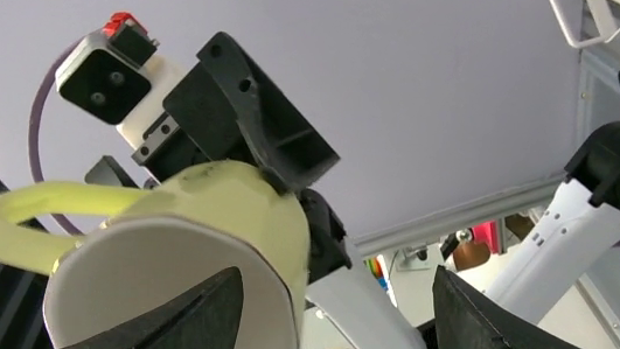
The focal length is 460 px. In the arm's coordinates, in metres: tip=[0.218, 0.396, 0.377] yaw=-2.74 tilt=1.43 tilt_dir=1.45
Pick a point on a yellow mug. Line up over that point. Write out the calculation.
Yellow mug: pixel (215, 217)
Spot straight below the gripper: (335, 277)
Error right in the image ≈ -0.029 m
Error up in the image ≈ -0.004 m
Image right, in the arm's axes = (cos(yaw), sin(yaw)) = (cos(-2.74), sin(-2.74)) = (-0.920, -0.391)
Image up, in the arm's axes = (-sin(yaw), cos(yaw)) = (0.391, -0.920)
Move = error right * image right + error up * image up = -0.029 * (-0.920, -0.391) + (-0.004) * (0.391, -0.920) = (0.025, 0.015) m
New position = tip + move = (0.218, 0.396) + (0.025, 0.015) = (0.243, 0.411) m
Length of the move = sqrt(0.025^2 + 0.015^2) = 0.029 m
Lined up before the move (within 0.02 m)? 0.029 >= 0.02, so no
